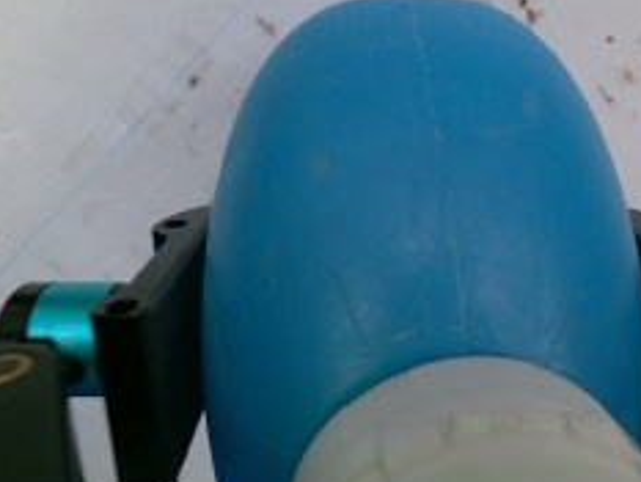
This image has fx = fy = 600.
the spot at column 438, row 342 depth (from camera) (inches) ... 2.7
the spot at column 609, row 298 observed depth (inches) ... 3.0
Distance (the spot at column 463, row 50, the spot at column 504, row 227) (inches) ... 1.1
